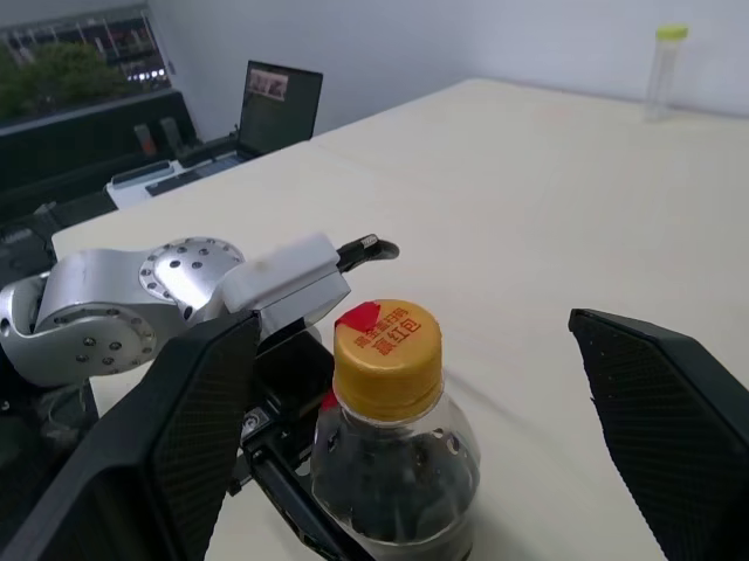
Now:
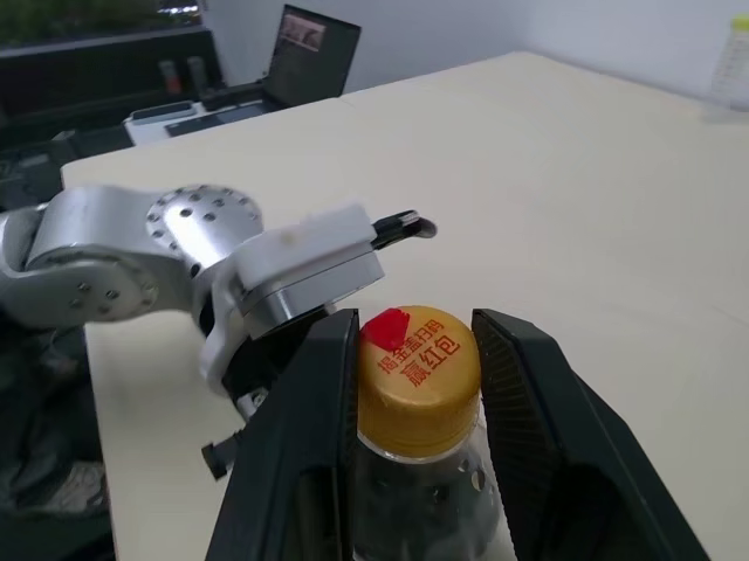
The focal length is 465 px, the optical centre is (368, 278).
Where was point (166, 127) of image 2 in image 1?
[147, 188]
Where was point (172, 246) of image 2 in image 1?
[165, 294]
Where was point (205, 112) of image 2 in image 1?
[183, 169]
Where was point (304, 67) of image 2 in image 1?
[273, 116]
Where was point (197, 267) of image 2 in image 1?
[189, 309]
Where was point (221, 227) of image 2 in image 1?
[208, 272]
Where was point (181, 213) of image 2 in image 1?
[171, 265]
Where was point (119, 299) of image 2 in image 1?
[122, 350]
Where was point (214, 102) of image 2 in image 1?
[191, 159]
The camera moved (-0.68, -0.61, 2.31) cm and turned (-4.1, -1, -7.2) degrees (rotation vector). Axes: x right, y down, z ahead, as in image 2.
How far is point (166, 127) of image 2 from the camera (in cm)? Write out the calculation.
Match in image 1: (147, 188)
Lens distortion: small
Without the rotation = (147, 188) rotated by (4.1, 1, 7.2) degrees = (168, 127)
Shift in x = 168 − 166 = 2 px, too small to triangulate
Depth by eye ≈ 98.5 cm
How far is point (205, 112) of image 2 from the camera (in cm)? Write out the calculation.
Match in image 1: (183, 169)
Lens distortion: small
Without the rotation = (183, 169) rotated by (4.1, 1, 7.2) degrees = (206, 112)
Shift in x = 206 − 205 = 1 px, too small to triangulate
Depth by eye ≈ 103.6 cm
